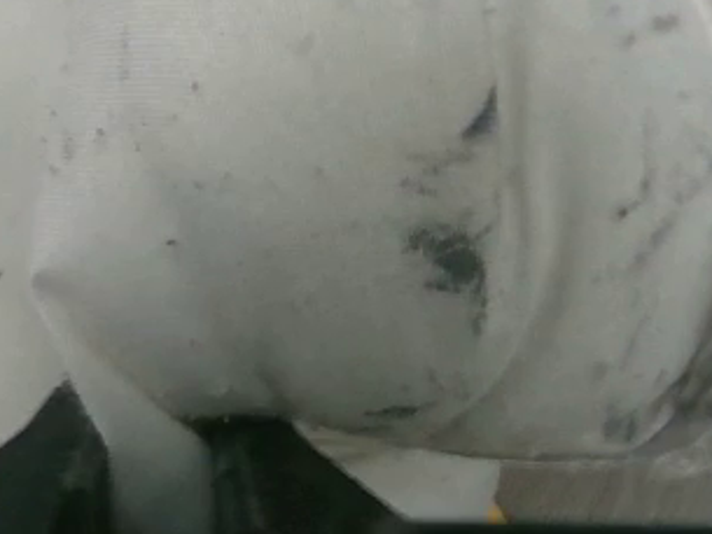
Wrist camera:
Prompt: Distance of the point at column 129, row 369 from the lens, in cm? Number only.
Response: 11.7

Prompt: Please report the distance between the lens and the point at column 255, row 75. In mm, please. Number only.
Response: 109

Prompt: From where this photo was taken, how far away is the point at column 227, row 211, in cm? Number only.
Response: 11.4

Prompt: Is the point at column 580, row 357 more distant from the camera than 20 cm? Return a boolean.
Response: False

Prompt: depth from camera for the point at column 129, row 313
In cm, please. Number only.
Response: 11.5

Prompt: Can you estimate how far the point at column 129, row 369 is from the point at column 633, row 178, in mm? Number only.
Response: 66

